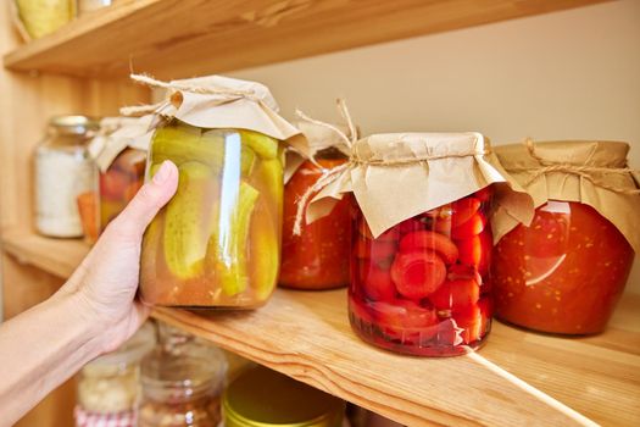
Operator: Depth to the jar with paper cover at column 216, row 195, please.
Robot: The camera is 18.8in from the jar with paper cover at column 216, row 195.
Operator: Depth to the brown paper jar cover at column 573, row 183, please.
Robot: The camera is 17.8in from the brown paper jar cover at column 573, row 183.
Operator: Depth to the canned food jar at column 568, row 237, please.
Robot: The camera is 18.0in from the canned food jar at column 568, row 237.
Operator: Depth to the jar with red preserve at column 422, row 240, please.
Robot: The camera is 17.1in from the jar with red preserve at column 422, row 240.
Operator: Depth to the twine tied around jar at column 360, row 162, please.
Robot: The camera is 17.9in from the twine tied around jar at column 360, row 162.
